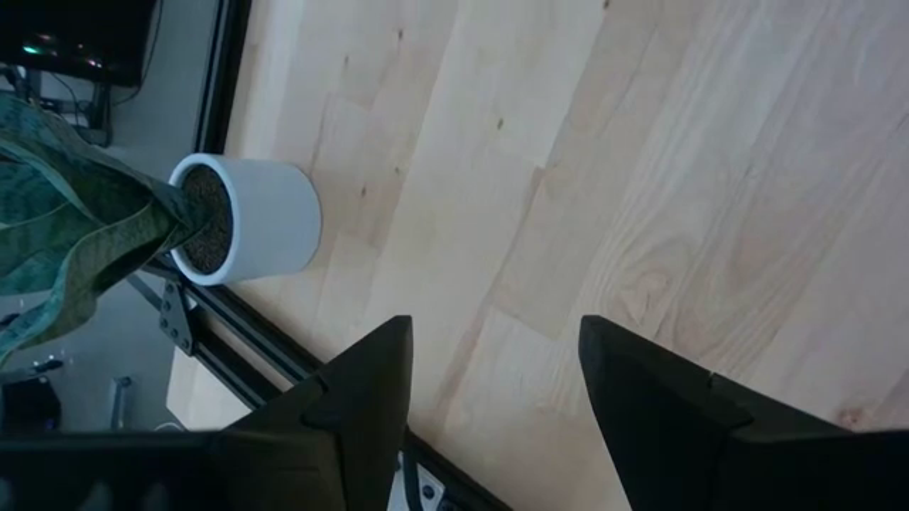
The side offset from the fingertips to the potted plant seen at 93,217 works out to 20.5 centimetres left.
Along where the gripper points, the separation between its tips and the potted plant seen at 93,217 is 13.8 centimetres.
